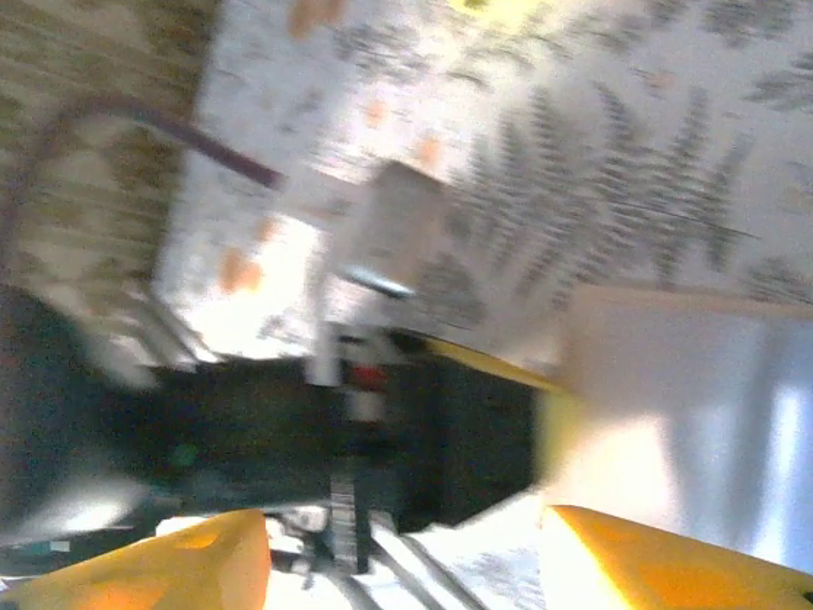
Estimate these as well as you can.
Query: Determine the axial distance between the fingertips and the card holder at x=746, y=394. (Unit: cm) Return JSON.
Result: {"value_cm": 9.6}
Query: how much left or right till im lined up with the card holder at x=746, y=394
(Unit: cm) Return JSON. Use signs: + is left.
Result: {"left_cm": -12.0}
